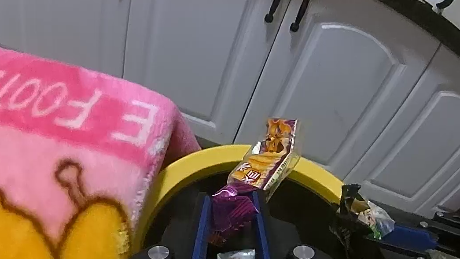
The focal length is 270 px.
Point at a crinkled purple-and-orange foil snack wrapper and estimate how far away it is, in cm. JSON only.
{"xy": [258, 183], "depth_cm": 12.9}
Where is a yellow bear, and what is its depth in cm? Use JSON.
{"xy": [7, 210], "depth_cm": 12.5}
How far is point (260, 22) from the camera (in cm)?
59.2
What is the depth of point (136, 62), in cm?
74.0
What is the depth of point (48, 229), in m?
0.129
